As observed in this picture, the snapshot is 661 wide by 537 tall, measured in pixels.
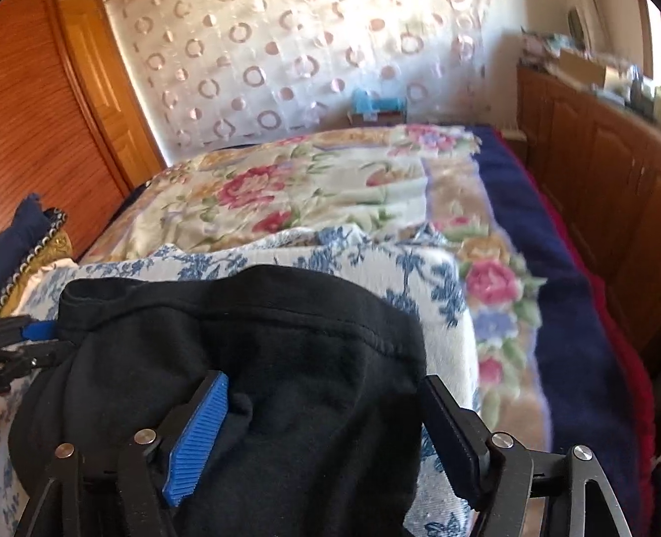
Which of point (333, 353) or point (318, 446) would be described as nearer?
point (318, 446)

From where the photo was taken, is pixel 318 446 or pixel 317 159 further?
pixel 317 159

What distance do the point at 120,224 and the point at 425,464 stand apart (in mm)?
1188

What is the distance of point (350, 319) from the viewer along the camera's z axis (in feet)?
0.407

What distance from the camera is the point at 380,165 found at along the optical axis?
2.953ft

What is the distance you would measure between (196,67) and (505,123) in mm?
1964

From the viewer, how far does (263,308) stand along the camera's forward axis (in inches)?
4.87

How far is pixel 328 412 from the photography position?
0.104 meters

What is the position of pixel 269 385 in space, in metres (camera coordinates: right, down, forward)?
(-0.024, 0.044, 0.109)

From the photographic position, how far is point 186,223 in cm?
86.5

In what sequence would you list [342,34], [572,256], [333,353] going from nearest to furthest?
[333,353] < [572,256] < [342,34]

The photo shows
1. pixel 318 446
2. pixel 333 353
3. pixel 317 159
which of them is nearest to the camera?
pixel 318 446

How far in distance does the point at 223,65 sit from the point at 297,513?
2.082 metres

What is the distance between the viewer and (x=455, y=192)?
2.369ft

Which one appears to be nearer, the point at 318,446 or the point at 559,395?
the point at 318,446

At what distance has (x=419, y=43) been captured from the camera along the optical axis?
131.7 cm

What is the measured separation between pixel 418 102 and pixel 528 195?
119.3cm

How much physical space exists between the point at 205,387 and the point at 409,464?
79 millimetres

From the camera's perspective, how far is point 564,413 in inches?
11.60

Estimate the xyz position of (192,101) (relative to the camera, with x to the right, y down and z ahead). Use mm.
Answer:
(-914, -1147, 1692)

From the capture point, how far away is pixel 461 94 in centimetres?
147.5

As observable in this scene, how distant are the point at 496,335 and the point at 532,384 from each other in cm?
10.1

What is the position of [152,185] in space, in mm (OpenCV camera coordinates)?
(-781, -387, 1161)
